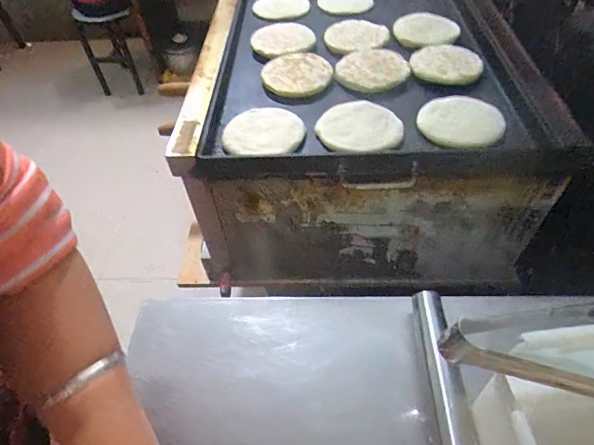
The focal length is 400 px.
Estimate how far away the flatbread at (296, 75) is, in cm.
73.4
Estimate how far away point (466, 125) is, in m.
0.62
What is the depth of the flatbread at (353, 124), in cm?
63.4
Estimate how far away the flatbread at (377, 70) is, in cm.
73.3
